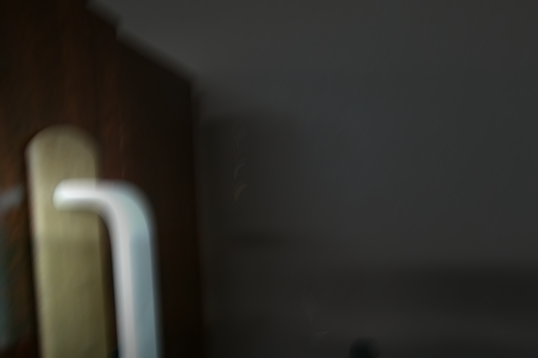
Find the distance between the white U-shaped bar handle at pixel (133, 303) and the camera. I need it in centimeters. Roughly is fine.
12
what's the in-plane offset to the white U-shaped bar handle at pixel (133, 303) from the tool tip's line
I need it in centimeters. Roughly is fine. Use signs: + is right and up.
(-4, 4)
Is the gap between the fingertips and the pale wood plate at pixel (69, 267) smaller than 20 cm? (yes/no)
yes
